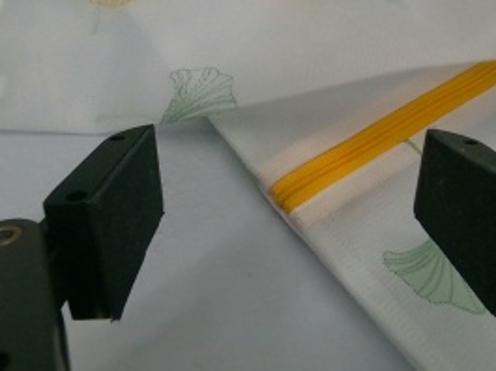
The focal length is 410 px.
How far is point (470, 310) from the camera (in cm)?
11.8
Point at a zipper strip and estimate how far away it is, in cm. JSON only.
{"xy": [390, 137], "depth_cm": 14.8}
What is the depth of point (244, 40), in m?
0.176
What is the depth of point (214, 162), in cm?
15.2
